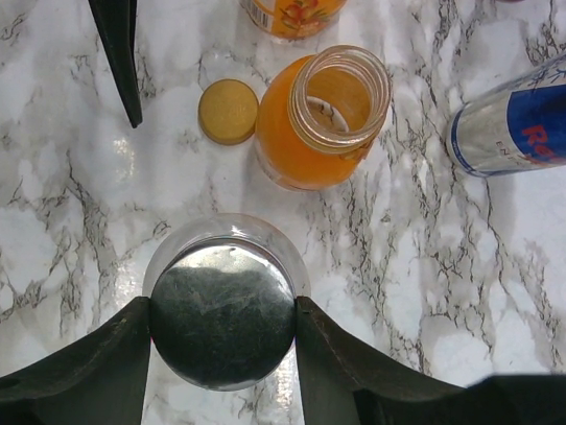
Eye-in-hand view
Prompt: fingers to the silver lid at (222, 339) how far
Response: 0.014 metres.

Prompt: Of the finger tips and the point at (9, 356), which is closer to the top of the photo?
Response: The finger tips.

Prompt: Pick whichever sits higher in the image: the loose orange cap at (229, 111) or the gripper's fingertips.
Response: The loose orange cap at (229, 111).

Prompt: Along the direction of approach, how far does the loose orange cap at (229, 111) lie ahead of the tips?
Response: 0.154 metres.

